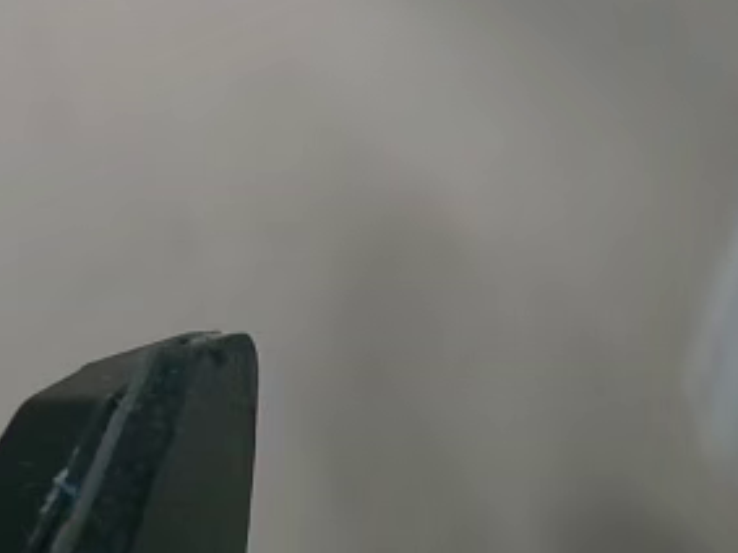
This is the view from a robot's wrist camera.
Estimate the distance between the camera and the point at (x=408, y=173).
Approximately 15.1 centimetres.
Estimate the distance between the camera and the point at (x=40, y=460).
Approximately 7.0 centimetres.
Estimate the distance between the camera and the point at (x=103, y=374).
Approximately 8.2 centimetres.
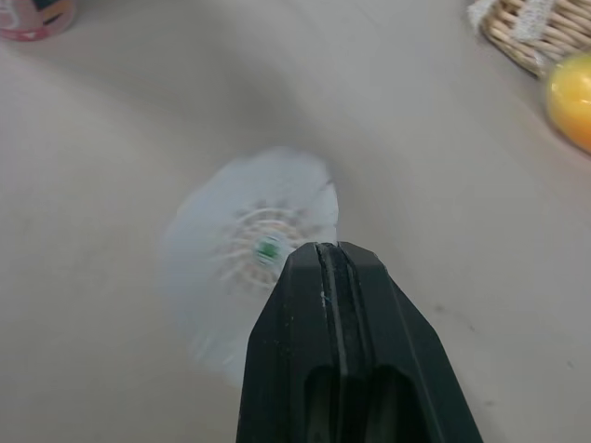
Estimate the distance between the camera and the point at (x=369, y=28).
Approximately 28.5 centimetres.
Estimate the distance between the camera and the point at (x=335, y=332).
Approximately 6.1 centimetres.
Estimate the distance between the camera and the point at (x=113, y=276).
Approximately 14.3 centimetres.
